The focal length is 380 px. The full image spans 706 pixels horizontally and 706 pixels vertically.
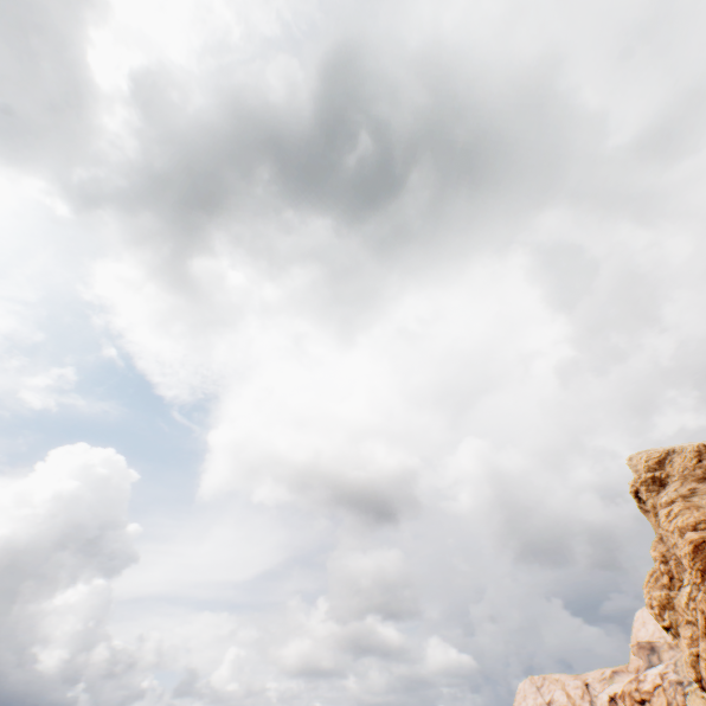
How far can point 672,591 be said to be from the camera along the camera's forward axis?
2823 centimetres

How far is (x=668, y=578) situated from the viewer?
28.6 m

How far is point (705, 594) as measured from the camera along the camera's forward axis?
23625 millimetres

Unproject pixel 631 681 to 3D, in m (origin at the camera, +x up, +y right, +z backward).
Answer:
(-69.28, 59.61, -79.71)

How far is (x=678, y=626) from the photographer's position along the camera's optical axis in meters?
27.4

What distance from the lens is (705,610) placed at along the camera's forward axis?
2406cm

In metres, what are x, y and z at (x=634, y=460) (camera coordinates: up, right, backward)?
(-12.20, 32.34, -42.92)

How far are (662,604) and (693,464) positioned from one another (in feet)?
42.1

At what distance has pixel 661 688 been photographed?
248 feet

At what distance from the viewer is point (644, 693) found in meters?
77.3

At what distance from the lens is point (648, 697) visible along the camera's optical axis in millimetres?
76708

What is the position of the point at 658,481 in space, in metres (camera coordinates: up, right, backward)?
(-12.33, 29.56, -36.23)

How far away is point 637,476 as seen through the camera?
124 ft

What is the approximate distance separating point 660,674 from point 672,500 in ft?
253
